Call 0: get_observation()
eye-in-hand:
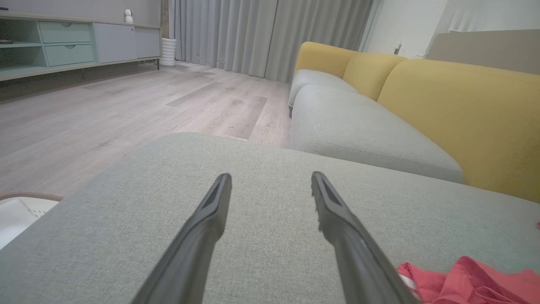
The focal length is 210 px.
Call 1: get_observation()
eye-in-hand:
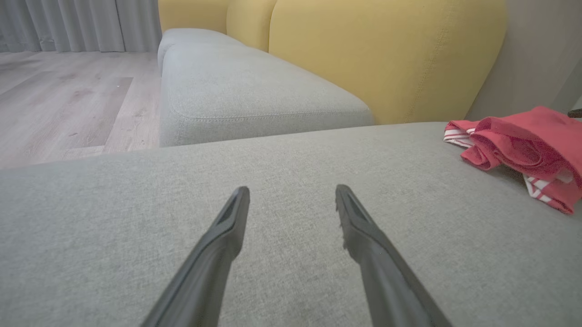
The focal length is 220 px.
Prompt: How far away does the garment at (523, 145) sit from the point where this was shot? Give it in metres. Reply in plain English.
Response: The garment at (523, 145) is at a depth of 0.25 m.

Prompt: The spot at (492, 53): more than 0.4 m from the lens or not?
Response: Yes.

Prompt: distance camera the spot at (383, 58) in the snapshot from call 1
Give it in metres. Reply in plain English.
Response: Looking through the camera, the spot at (383, 58) in the snapshot from call 1 is about 0.65 m away.

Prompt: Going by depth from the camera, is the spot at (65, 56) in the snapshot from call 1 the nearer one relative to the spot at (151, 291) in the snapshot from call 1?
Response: No.

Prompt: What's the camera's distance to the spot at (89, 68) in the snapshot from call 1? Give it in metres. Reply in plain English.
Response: The distance between the lens and the spot at (89, 68) in the snapshot from call 1 is 1.92 m.

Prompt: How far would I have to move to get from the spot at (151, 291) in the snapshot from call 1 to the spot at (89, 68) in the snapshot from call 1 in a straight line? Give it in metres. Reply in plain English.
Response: From the spot at (151, 291) in the snapshot from call 1 to the spot at (89, 68) in the snapshot from call 1 it is 2.71 m.

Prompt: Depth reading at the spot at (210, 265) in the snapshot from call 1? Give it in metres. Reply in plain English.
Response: From where the picture was taken, the spot at (210, 265) in the snapshot from call 1 is about 0.07 m away.

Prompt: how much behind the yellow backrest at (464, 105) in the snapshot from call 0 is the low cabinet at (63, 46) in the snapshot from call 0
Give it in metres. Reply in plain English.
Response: The low cabinet at (63, 46) in the snapshot from call 0 is farther from the camera than the yellow backrest at (464, 105) in the snapshot from call 0 by 0.61 m.

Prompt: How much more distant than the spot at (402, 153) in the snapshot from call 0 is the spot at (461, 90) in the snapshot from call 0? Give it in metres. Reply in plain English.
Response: The depth gap between the spot at (402, 153) in the snapshot from call 0 and the farther spot at (461, 90) in the snapshot from call 0 is 0.15 m.

